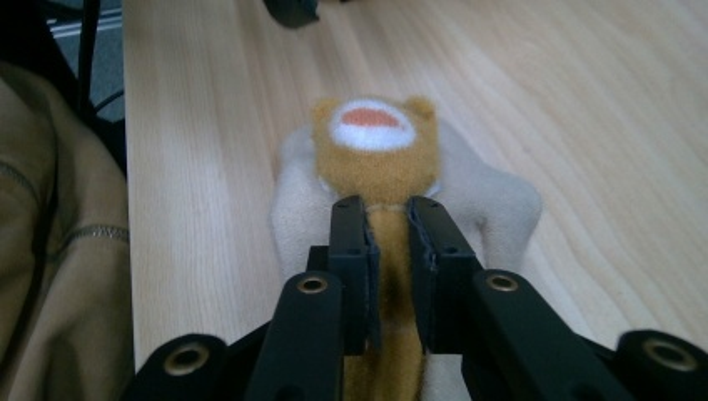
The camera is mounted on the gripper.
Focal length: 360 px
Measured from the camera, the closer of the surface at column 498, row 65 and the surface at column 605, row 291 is the surface at column 605, row 291.
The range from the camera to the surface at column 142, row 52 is 25 centimetres.
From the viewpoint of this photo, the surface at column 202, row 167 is 21 centimetres away.
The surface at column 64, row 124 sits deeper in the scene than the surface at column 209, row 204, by 5 centimetres.
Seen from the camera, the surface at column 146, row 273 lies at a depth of 19 centimetres.
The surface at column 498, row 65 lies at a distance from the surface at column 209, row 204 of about 21 centimetres.
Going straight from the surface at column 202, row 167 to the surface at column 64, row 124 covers 12 centimetres.
